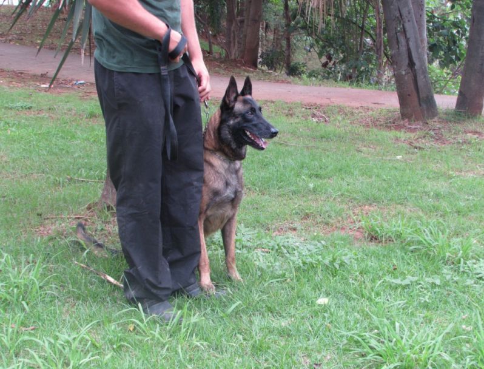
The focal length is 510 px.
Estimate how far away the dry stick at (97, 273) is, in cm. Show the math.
Edge pixels: (76, 261), (123, 287)
True span ≈ 32.6 cm
Apparent span = √((123 - 76)² + (287 - 261)²) = 54 px
Depth = focal length · true span / apparent span = 510 · 32.6 / 54 = 307.9 cm
